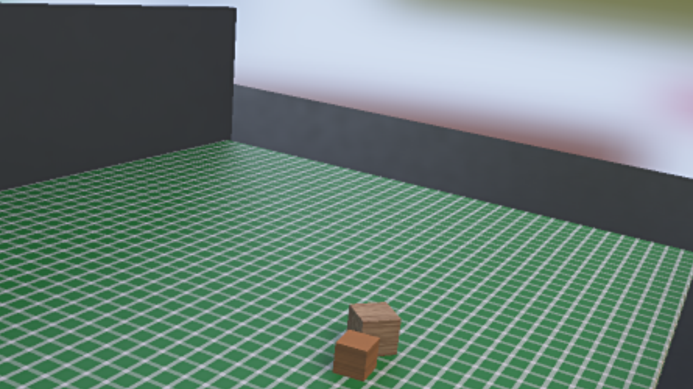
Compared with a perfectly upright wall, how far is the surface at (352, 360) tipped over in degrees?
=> 0 degrees
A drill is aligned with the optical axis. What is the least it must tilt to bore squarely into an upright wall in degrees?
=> 16 degrees
